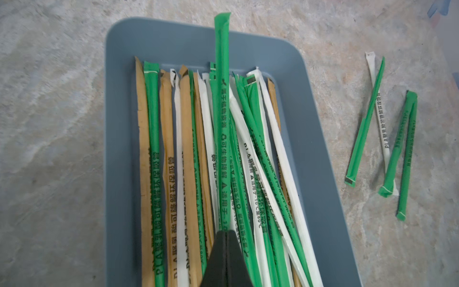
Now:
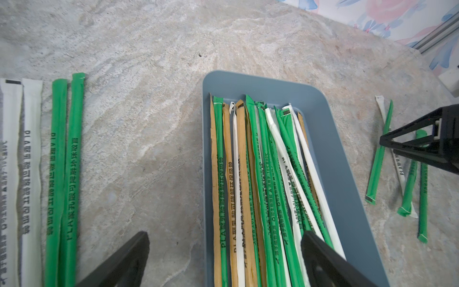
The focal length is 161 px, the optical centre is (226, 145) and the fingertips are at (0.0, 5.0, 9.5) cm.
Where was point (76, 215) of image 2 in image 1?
out of view
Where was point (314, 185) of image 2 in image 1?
[283, 174]
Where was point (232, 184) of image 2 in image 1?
[173, 188]
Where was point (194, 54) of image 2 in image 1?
out of view
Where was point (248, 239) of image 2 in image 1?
[194, 258]
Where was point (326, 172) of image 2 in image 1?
[300, 154]
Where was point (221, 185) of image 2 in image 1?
[156, 192]
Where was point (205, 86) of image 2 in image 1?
[118, 45]
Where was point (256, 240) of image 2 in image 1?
[205, 256]
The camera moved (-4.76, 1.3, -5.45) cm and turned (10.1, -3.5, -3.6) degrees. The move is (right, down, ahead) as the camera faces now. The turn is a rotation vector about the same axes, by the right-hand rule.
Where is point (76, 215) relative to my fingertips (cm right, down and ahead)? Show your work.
Same point in image 1: out of view, so can't triangulate
Depth by eye ≈ 14.5 cm
Right of the camera ≈ -13.6 cm
Down from the camera ≈ 5.9 cm
From the fingertips = (right, down, depth) − fingertips = (-13.6, 5.9, 14.5) − (0.0, 5.0, 9.5) = (-13.6, 0.9, 5.0) cm
Between the fingers? no
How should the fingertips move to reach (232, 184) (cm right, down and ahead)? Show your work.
Same point in image 1: (173, 188)
Lens distortion: small
With the camera's turn undone = (173, 188) rotated by (-10.1, 3.5, 3.6) degrees = (177, 216)
Shift in x = 177 − 232 = -55 px
Pixels from centre = 177 − 226 = -49 px
Depth = (focal length × move right − pixels from centre × move ahead) ÷ shift = (161 × (-4.76) − (-49) × (-5.45)) ÷ (-55) = (-766.36 − 267.05) ÷ (-55) = -1033.41 ÷ (-55) = 18.8 cm
Right of the camera ≈ 0.7 cm
Down from the camera ≈ 4.3 cm
From the fingertips = (right, down, depth) − fingertips = (0.7, 4.3, 18.8) − (0.0, 5.0, 9.5) = (0.7, -0.7, 9.3) cm
Between the fingers? no
